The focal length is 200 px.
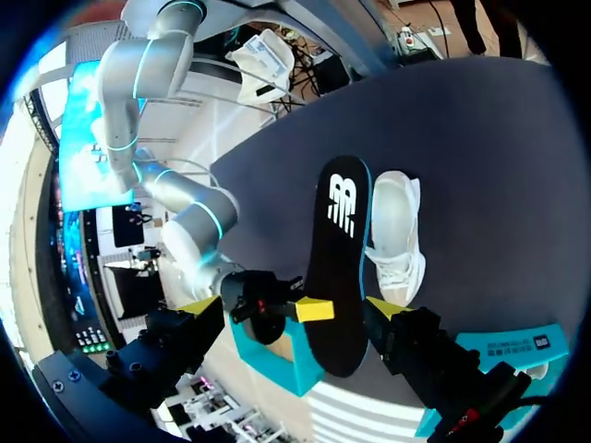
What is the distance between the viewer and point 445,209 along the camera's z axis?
31.3 cm

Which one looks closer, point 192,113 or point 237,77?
point 237,77

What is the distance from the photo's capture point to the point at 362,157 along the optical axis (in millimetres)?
430

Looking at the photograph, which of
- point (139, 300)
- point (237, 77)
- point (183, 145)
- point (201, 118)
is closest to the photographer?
point (237, 77)

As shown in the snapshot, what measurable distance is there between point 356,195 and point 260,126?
6.551 feet

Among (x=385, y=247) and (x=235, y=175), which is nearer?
(x=385, y=247)

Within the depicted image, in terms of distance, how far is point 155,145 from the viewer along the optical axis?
362.7cm

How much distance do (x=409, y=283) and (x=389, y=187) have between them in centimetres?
18.7

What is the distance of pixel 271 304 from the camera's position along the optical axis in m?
0.23

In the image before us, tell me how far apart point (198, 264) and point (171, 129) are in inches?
180.43

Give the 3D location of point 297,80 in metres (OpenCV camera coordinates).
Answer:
(0.036, -1.335, 1.434)

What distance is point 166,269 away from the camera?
5.42m

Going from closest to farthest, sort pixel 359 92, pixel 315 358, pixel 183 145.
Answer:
pixel 315 358 → pixel 359 92 → pixel 183 145

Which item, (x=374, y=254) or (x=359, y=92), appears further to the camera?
(x=359, y=92)

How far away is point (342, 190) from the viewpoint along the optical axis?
18.1 cm

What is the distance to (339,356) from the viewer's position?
0.627ft

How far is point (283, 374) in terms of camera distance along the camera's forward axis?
60.2cm

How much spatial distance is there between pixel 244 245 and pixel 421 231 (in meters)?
0.66

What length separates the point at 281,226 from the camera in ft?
2.10

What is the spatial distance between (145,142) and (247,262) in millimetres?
4732

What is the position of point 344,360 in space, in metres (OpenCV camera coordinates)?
(0.060, 0.159, 0.186)

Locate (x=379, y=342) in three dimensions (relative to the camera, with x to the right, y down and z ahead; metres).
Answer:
(0.040, 0.054, 0.072)

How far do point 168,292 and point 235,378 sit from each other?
427.5 cm
